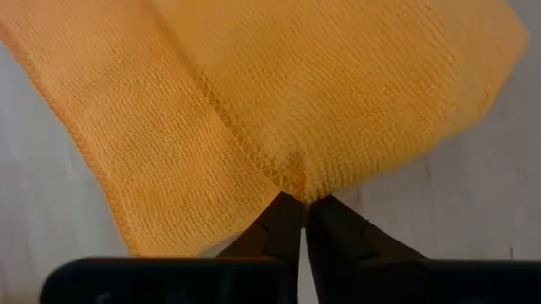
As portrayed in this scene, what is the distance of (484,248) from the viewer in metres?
0.123

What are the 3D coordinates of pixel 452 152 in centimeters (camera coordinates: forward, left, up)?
(12.2, -7.4, 0.0)

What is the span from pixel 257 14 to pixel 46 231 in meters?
0.135

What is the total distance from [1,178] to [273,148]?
130 mm

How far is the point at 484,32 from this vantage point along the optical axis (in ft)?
0.344

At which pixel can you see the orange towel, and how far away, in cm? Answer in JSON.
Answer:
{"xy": [287, 80], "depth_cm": 11.2}

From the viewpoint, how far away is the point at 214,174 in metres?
0.123

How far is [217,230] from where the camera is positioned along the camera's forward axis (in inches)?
4.92

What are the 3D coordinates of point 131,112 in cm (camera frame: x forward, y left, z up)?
(12.7, 5.7, 1.6)

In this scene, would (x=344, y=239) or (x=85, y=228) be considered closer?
(x=344, y=239)

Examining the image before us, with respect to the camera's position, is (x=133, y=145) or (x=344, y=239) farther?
(x=133, y=145)

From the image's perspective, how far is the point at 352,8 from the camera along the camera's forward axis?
0.108m

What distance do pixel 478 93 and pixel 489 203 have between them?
4.7cm

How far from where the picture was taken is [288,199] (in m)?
0.091

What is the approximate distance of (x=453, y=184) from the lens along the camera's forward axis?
0.402 feet

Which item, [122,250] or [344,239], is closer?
[344,239]

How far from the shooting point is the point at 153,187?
4.94 inches

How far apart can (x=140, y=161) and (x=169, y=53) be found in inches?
1.80
